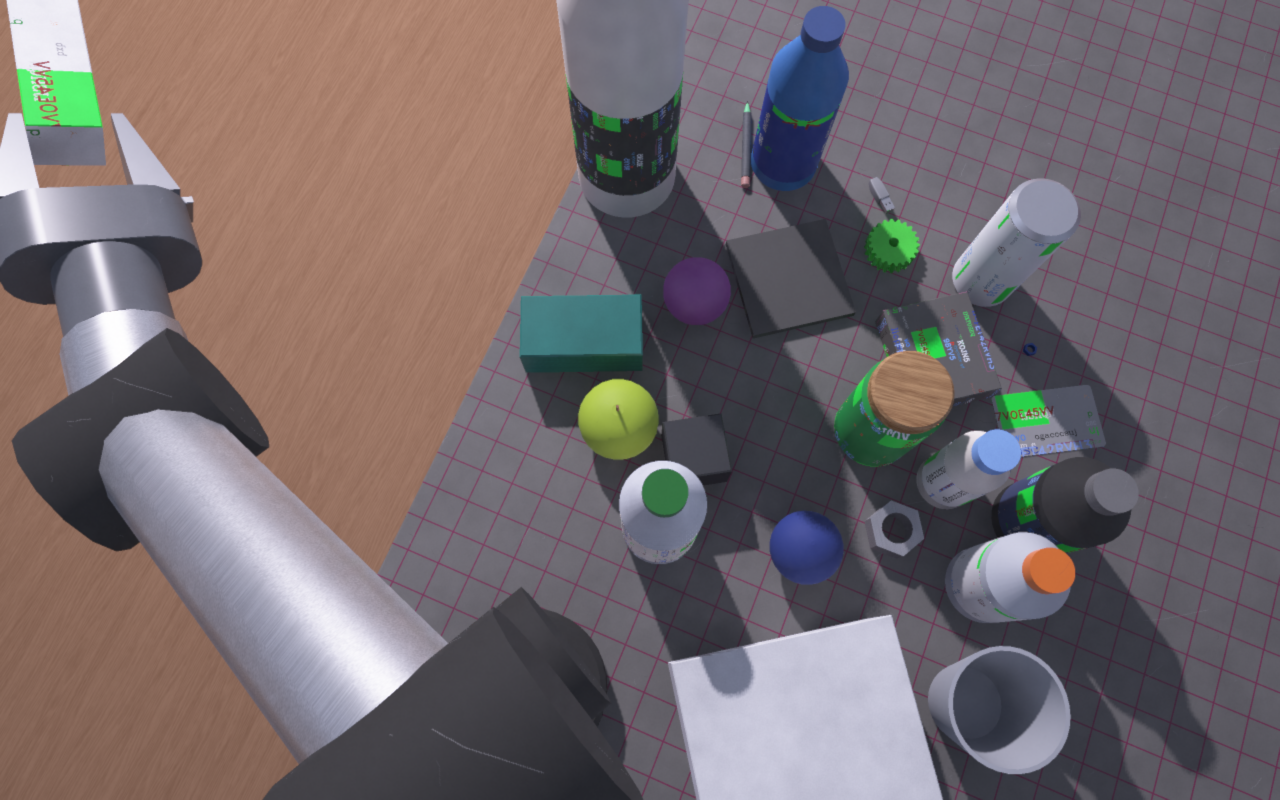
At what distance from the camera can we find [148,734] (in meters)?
1.541

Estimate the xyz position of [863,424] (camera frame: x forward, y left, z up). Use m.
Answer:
(0.672, -0.166, -0.018)

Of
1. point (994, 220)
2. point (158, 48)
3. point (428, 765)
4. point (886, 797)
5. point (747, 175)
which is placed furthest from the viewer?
point (158, 48)

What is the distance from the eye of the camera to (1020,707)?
669 mm

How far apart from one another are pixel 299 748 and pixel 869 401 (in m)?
0.448

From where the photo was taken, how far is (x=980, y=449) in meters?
0.632

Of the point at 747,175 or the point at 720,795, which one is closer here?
the point at 720,795

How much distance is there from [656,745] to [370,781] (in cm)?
44.0

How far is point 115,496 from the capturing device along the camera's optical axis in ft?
1.551

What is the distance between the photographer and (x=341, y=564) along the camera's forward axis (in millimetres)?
384

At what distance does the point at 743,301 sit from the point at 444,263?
1119 millimetres

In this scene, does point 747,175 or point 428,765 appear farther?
point 747,175

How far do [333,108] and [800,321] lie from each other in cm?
144.6

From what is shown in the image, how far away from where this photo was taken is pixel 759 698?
625mm

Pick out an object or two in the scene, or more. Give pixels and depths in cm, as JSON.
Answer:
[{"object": "can", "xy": [1017, 241], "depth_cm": 67.5}, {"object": "pen", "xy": [746, 147], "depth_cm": 82.1}]

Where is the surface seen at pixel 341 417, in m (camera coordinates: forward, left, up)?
(1.693, 0.559, -0.033)

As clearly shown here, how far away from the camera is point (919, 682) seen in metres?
0.703

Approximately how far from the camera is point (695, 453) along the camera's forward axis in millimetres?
703
